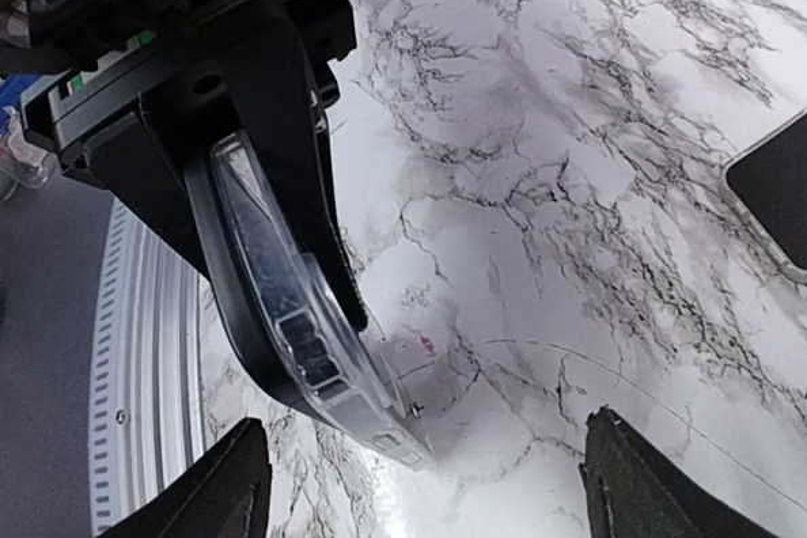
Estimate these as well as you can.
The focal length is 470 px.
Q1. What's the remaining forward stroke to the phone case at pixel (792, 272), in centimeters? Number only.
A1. 8.0

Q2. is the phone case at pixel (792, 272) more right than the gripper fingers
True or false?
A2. True.

